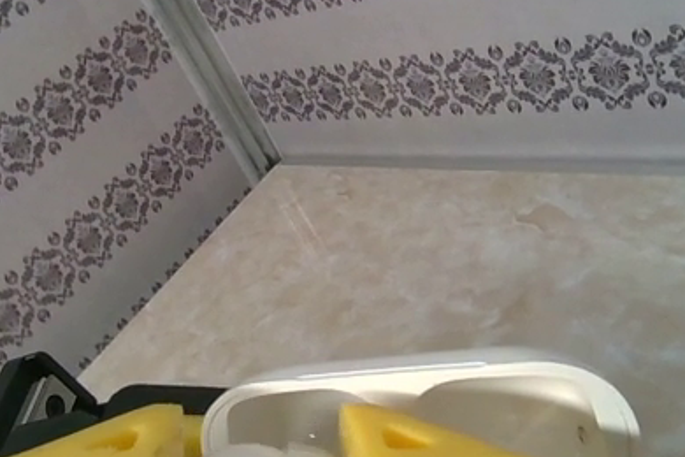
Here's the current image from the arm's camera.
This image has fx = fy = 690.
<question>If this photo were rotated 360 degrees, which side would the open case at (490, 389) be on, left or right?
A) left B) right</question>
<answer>B)</answer>
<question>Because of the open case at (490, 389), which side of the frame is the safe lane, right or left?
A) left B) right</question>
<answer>A)</answer>
